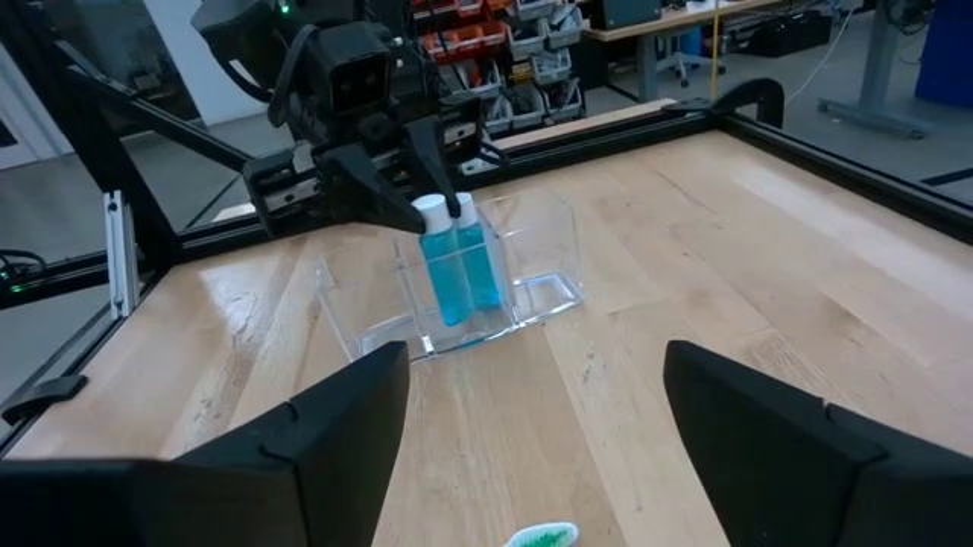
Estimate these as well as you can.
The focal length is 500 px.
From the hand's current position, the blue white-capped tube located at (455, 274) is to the left.
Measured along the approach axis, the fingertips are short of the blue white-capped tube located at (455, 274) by 21.7 cm.
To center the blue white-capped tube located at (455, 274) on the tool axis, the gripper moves 3.4 cm to the left and 6.0 cm down.
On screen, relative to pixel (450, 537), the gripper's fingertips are higher.
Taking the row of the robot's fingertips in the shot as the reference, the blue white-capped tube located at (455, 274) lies above it.
